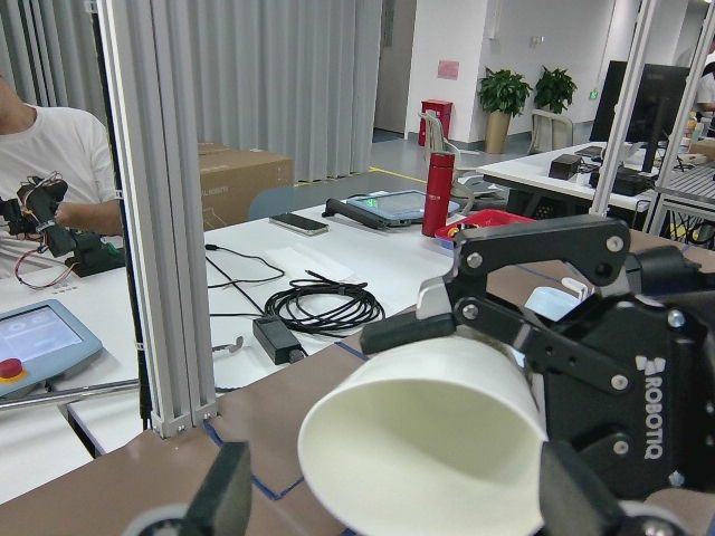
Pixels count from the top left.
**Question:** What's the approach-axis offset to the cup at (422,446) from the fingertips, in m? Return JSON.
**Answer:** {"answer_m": 0.060}

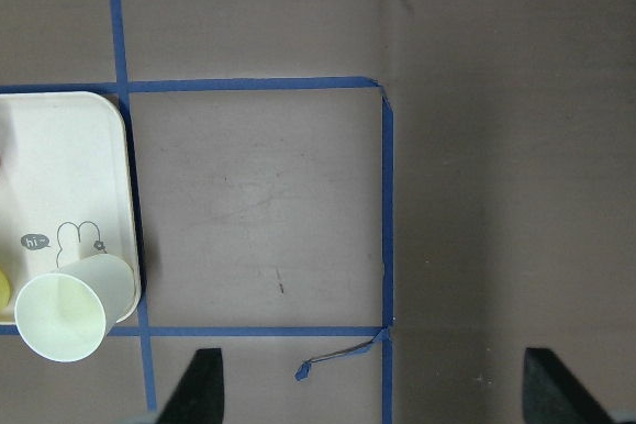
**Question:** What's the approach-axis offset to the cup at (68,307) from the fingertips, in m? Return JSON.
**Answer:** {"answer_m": 0.303}

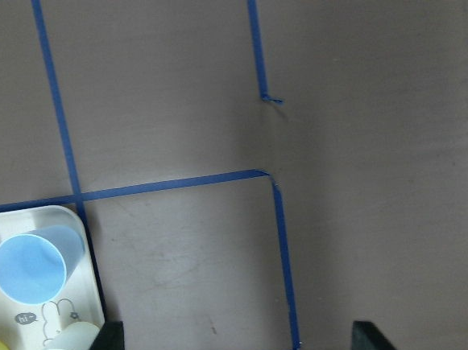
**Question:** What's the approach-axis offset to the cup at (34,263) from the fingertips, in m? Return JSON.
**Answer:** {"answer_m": 0.277}

